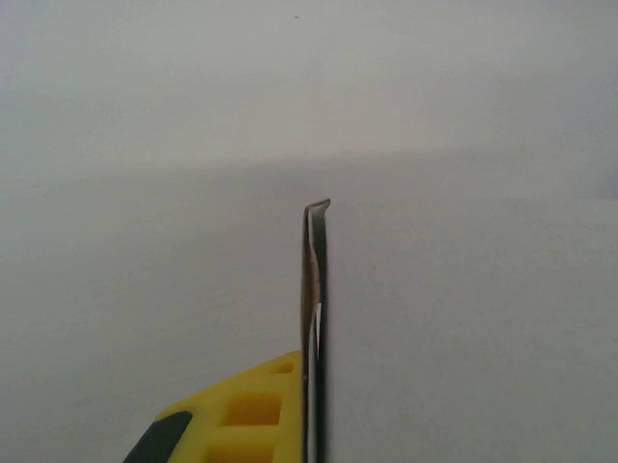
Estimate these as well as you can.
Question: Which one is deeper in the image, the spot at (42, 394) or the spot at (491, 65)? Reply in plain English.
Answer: The spot at (491, 65) sits farther back.

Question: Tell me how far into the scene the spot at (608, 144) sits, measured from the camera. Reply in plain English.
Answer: 30.0 cm from the camera.

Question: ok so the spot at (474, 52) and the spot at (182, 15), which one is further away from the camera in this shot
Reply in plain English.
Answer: The spot at (474, 52) sits farther back.

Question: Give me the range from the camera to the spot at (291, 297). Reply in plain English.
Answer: Its depth is about 18.9 cm.

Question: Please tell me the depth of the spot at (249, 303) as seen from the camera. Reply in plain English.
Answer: The camera is 18.4 cm from the spot at (249, 303).

